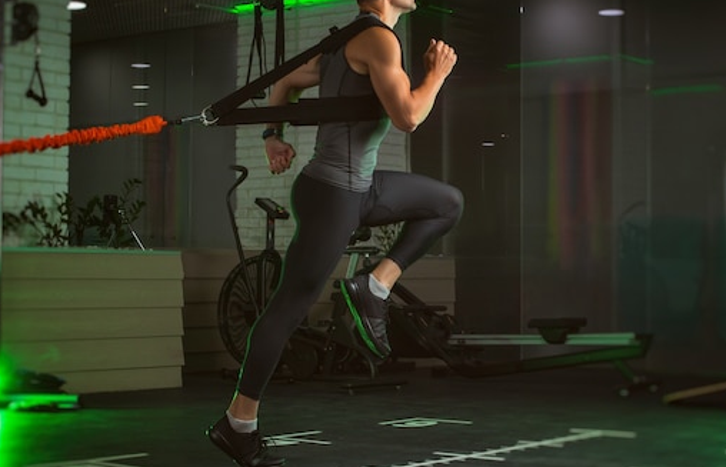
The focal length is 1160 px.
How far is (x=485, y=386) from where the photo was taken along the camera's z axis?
6602 millimetres

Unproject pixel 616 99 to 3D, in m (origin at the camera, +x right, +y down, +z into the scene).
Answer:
(1.75, -0.93, 7.99)

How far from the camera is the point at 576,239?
26.5ft

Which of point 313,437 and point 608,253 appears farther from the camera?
point 608,253

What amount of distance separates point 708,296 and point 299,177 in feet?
19.7

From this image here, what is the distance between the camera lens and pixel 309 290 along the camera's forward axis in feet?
10.2

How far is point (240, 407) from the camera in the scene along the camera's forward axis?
3.25 m

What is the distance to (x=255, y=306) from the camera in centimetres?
647

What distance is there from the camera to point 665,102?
8.10 meters

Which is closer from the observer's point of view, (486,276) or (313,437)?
(313,437)

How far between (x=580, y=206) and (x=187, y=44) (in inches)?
116

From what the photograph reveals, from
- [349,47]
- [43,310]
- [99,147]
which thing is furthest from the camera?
[99,147]

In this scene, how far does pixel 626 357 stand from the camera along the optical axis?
238 inches

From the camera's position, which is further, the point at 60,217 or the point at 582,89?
the point at 582,89

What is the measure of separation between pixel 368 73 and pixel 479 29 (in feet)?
18.5

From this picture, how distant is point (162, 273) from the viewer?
6424 millimetres

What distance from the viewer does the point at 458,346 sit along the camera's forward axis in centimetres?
693

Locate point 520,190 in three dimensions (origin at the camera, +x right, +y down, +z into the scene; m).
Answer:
(1.10, -0.30, 8.09)

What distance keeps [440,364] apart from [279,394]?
2.05 metres

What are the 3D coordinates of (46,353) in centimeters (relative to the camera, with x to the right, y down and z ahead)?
(-159, 60, 583)

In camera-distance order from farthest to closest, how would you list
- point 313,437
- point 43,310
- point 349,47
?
1. point 43,310
2. point 313,437
3. point 349,47

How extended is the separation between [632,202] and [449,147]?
4.52 feet

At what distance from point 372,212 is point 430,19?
19.1 ft
